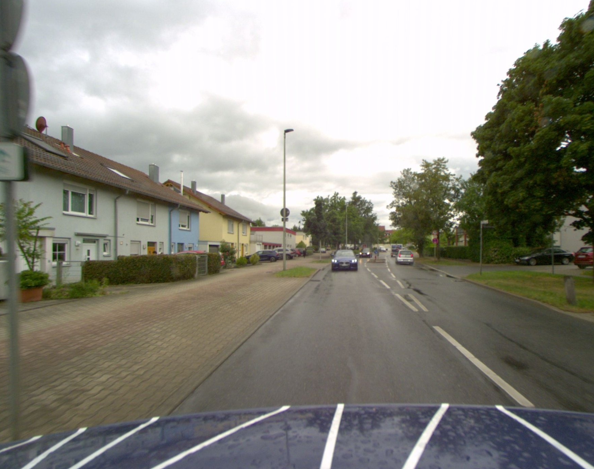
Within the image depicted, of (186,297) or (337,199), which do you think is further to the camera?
(337,199)

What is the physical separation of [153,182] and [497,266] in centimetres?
2887

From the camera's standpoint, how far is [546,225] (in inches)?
436

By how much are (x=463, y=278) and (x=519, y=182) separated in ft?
18.6

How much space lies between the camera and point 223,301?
9.79 metres

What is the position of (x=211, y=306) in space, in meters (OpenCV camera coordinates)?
(-2.30, 2.04, 9.07)

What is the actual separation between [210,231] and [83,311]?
2699 cm

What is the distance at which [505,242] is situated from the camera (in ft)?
82.1

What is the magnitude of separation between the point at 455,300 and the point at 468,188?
23663 mm

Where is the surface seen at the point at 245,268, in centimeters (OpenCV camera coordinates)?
(-345, 248, 2278)

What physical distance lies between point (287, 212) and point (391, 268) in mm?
8378

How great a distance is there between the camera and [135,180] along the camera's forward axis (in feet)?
80.1

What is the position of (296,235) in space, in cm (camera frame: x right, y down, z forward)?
(49, 43, 7806)

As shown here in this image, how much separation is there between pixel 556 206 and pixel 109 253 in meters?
22.5

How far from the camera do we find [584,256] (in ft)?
57.9

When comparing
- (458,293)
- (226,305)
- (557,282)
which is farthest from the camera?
(557,282)

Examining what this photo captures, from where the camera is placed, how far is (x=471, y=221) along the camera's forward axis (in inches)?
1054

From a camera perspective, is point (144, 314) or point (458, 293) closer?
point (144, 314)

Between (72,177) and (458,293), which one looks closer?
(458,293)

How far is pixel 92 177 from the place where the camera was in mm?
17327

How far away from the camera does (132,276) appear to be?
13.7 metres

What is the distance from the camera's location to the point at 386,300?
887 centimetres

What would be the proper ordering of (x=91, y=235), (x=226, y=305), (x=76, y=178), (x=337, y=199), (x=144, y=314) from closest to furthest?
(x=144, y=314) → (x=226, y=305) → (x=76, y=178) → (x=91, y=235) → (x=337, y=199)
